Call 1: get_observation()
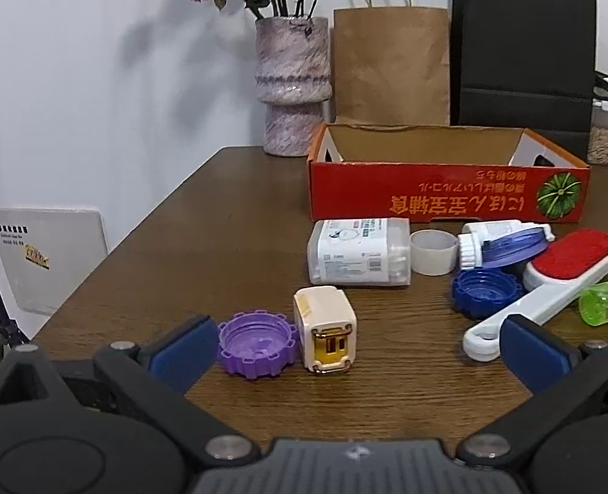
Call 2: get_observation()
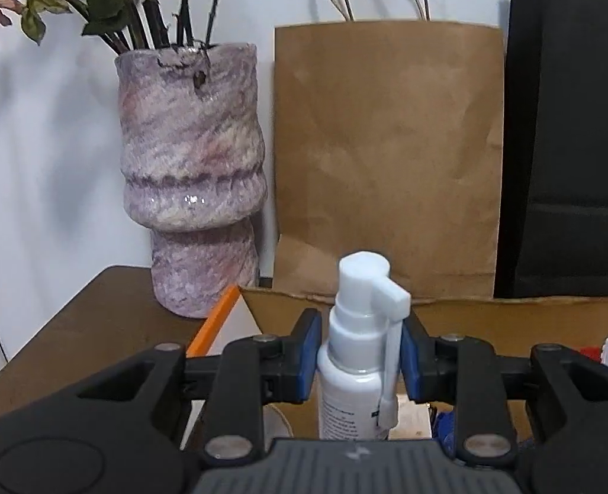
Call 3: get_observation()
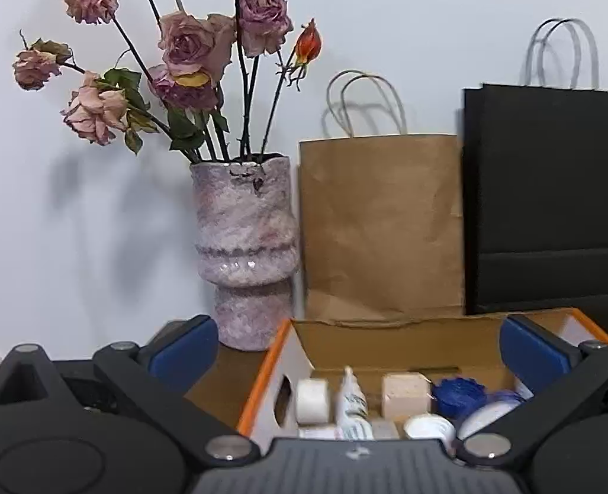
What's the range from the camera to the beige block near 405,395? 38.0 centimeters
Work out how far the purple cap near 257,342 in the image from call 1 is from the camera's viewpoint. 28.3 centimeters
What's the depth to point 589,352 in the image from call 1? 8.6 centimeters
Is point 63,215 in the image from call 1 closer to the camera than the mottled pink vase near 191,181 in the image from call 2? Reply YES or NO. NO
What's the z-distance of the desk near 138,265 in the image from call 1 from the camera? 41.7 centimeters
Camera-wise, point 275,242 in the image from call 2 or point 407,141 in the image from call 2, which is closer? Point 407,141 in the image from call 2
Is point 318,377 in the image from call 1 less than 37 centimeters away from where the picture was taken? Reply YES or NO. YES
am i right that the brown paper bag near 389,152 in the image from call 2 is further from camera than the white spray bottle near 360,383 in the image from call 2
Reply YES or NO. YES
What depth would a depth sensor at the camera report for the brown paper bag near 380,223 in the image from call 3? 53.8 centimeters
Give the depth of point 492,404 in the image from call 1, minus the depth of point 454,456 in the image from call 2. 17.7 centimeters
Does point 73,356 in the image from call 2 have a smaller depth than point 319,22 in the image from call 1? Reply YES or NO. YES
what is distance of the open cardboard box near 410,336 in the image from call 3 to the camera 46.4 centimeters
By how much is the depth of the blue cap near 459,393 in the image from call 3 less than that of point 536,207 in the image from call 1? 6.1 centimeters
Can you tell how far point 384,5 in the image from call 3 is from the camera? 52.7 centimeters
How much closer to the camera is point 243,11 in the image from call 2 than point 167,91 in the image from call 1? 44.9 centimeters
